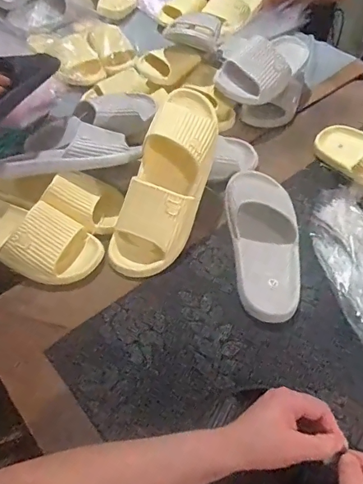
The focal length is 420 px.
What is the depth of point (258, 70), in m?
0.817
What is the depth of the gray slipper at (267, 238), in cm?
64.8
